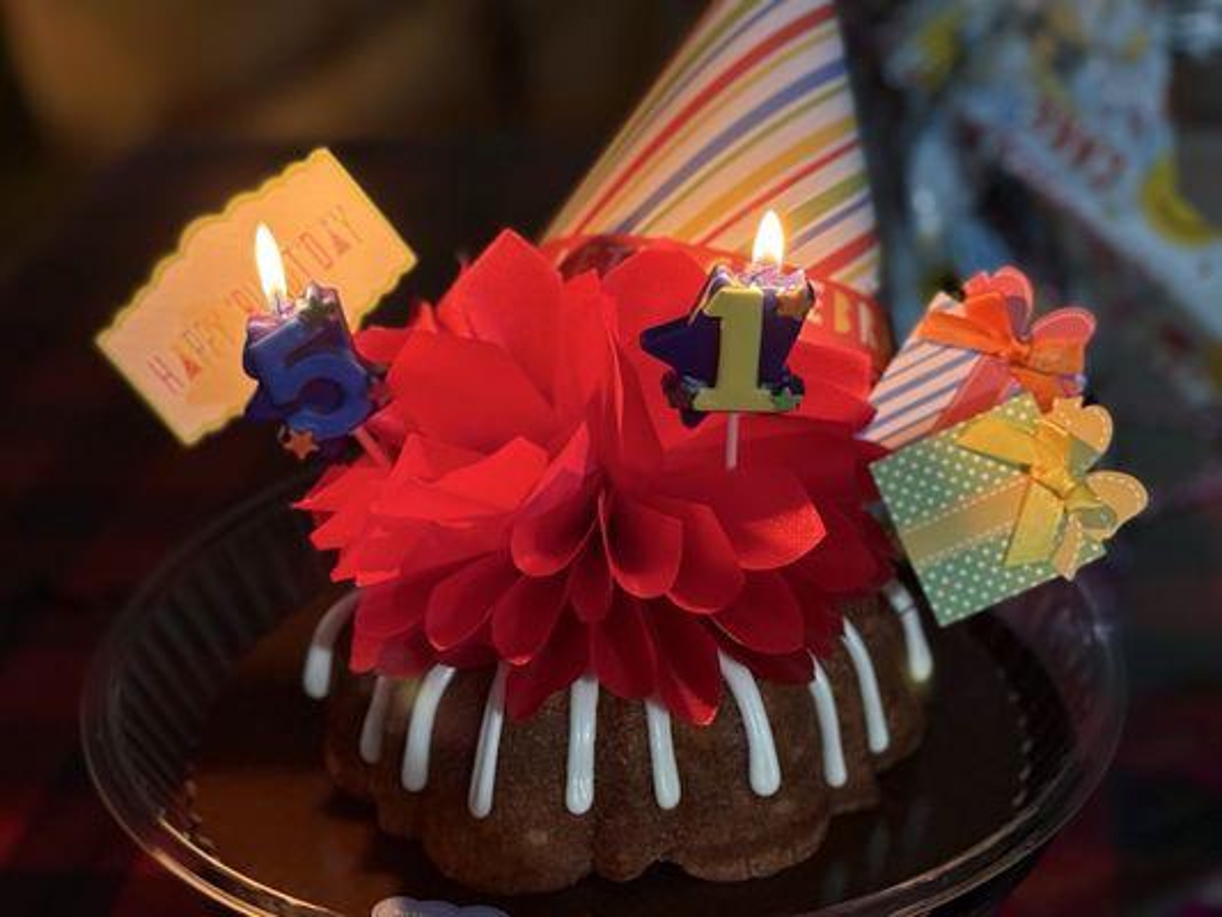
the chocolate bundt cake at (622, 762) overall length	0.197 meters
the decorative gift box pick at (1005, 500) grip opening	0.072 meters
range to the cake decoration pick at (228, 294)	0.854 meters
